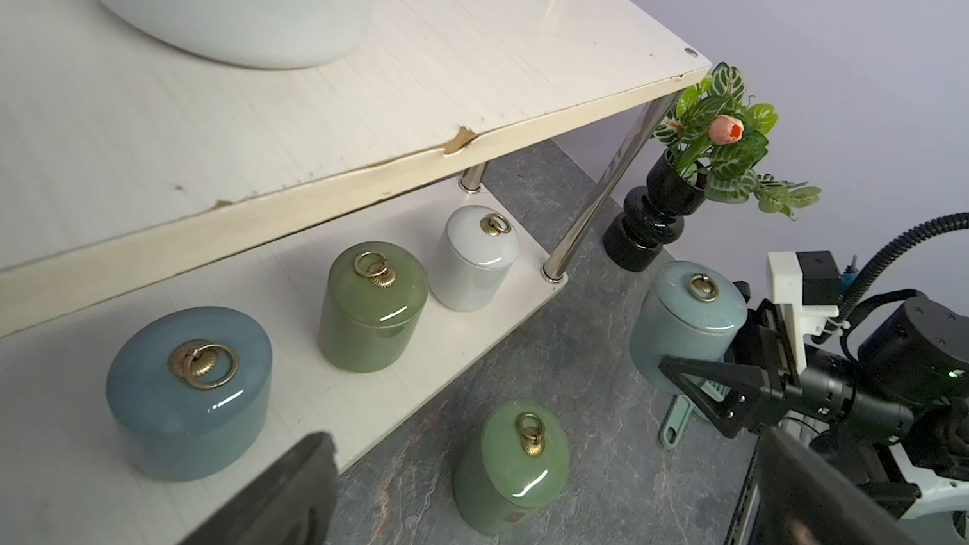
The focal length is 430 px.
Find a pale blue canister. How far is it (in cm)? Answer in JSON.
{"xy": [187, 383], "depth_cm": 23.4}
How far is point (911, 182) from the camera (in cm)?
62.0
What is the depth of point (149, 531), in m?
0.251
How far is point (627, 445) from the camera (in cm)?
49.8
